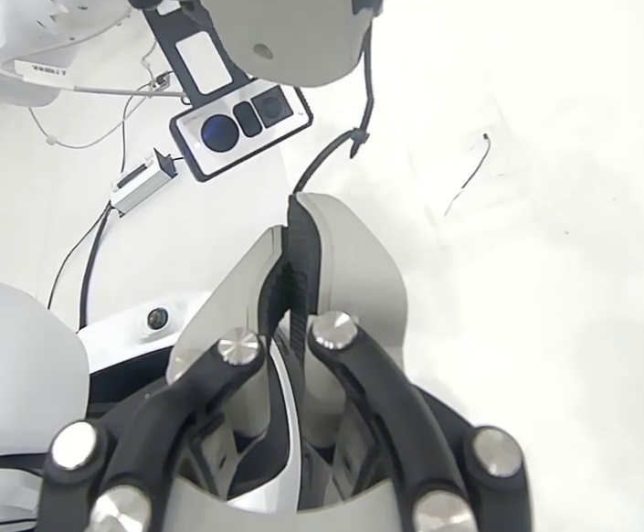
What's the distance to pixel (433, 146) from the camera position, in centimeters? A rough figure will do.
around 46 cm
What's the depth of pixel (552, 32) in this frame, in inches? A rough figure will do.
around 18 in
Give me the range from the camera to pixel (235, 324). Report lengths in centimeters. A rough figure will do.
around 10 cm
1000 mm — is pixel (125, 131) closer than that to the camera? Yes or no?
no
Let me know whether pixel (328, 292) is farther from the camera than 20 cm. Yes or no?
no
